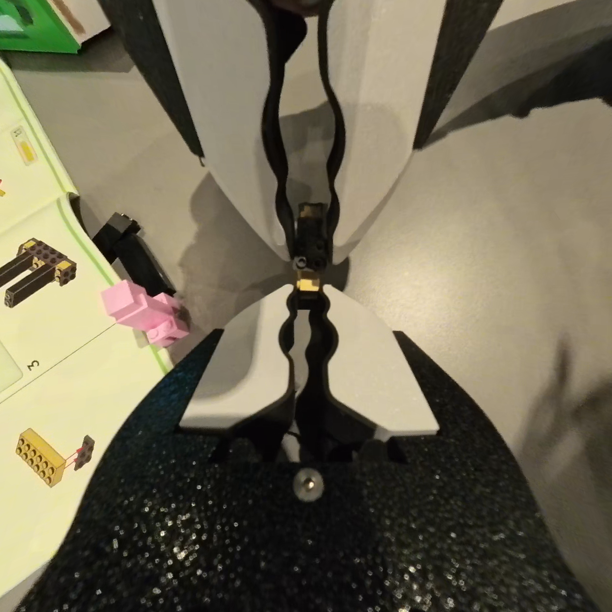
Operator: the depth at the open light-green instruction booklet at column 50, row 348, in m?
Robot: 0.148m.
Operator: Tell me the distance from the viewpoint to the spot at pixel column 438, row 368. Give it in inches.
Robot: 3.2in.
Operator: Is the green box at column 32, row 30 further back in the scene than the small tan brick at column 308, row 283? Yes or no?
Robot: Yes.
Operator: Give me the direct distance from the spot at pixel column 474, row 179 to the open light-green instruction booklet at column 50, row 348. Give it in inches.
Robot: 10.7in.
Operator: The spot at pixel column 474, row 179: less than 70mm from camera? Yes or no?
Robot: No.
